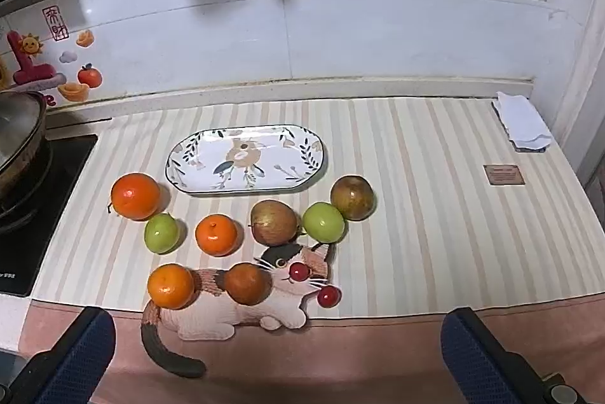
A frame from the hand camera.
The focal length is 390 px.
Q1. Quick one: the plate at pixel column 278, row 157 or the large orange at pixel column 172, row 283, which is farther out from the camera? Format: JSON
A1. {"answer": "plate"}

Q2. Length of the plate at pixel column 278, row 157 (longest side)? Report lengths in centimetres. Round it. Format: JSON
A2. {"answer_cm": 28}

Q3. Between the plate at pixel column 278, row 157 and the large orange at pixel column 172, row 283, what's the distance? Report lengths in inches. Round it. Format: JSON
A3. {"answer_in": 12}

